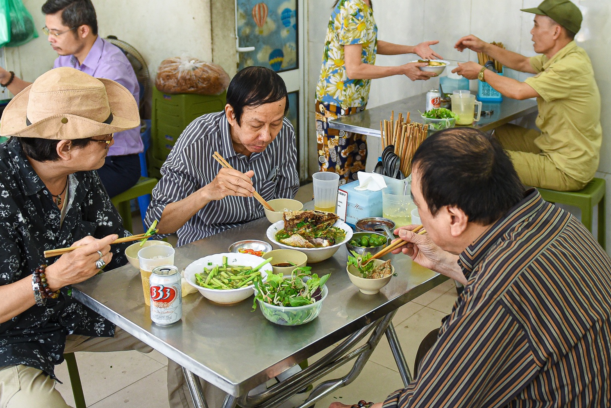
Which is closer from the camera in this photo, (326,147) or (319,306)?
(319,306)

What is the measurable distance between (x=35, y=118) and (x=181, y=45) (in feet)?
9.79

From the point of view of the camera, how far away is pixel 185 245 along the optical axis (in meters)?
2.18

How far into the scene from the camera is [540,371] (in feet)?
4.70

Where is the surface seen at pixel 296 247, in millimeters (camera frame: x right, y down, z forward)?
(-27, 133, 2047)

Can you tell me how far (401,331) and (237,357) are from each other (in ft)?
6.39

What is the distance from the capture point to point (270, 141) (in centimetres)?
247

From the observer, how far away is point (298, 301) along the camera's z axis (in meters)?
1.69

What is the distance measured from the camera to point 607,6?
3.79 meters

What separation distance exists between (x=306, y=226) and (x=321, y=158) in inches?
83.9

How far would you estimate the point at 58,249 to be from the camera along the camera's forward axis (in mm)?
1816

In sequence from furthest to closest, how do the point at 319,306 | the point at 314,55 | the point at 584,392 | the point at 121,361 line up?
the point at 314,55 → the point at 121,361 → the point at 319,306 → the point at 584,392

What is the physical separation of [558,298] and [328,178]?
1099 millimetres

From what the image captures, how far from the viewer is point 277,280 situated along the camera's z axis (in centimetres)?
175

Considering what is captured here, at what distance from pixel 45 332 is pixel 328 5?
3602 mm

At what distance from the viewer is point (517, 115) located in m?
3.89

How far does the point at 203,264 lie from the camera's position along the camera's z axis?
1.94m

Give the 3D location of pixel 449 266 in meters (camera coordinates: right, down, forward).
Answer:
(0.41, 0.18, 1.95)

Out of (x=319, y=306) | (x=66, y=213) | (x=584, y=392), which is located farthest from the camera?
(x=66, y=213)

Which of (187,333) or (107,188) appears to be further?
(107,188)

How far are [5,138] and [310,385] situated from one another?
1964 millimetres

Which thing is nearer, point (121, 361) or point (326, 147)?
point (121, 361)

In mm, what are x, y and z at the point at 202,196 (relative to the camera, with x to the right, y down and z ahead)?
(-353, -27, 2280)
